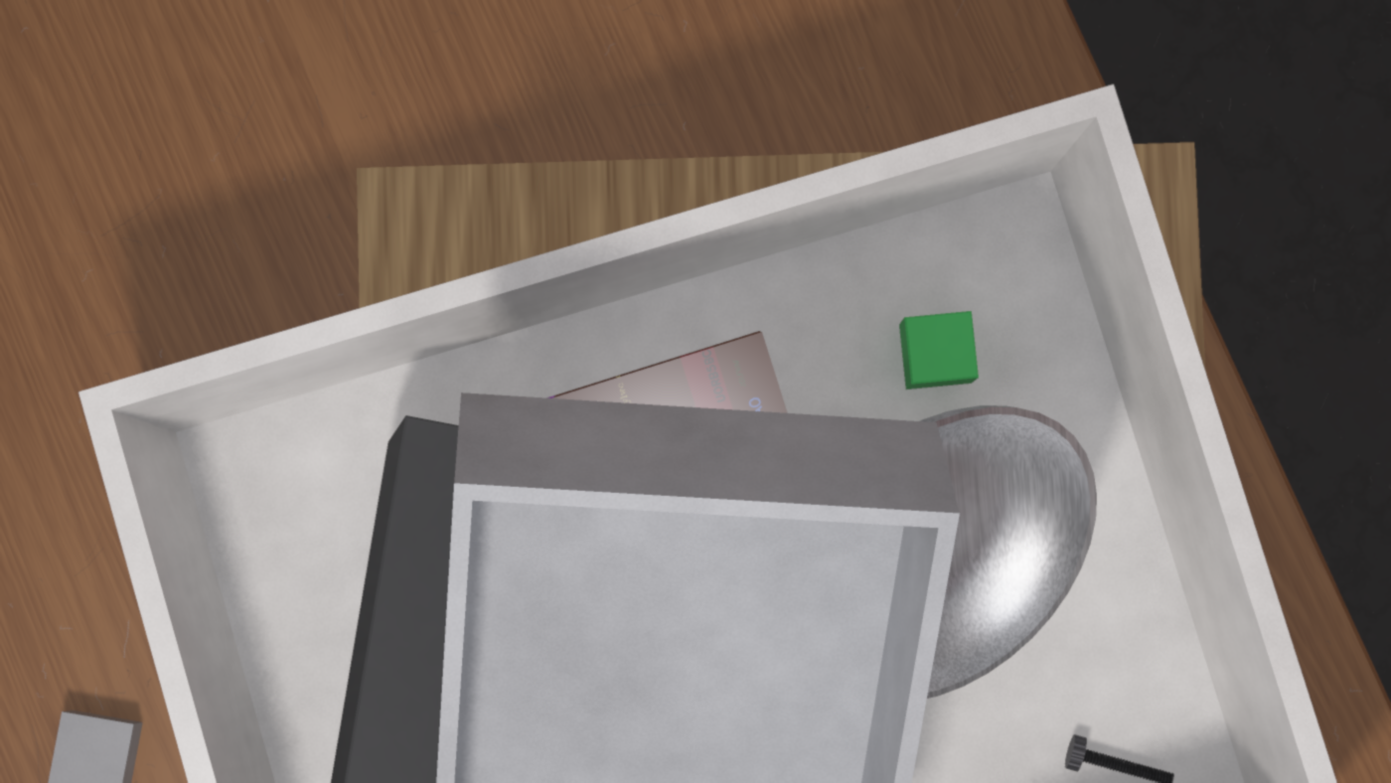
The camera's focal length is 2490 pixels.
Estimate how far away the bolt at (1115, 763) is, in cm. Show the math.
Real size ≈ 4.5 cm
Opposite edges: (1067, 750), (1172, 779)
Size in the image = √((1172 - 1067)² + (779 - 750)²) = 109 px
Distance = focal length · real size / size in the image = 2490 · 4.5 / 109 = 102.8 cm
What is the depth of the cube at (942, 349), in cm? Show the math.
Real size ≈ 2.9 cm
Opposite edges: (903, 353), (975, 346)
Size in the image = √((975 - 903)² + (353 - 346)²) = 72 px
Distance = focal length · real size / size in the image = 2490 · 2.9 / 72 = 100.3 cm
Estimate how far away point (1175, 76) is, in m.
1.902
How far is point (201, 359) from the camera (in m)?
0.919
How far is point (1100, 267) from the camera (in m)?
1.003
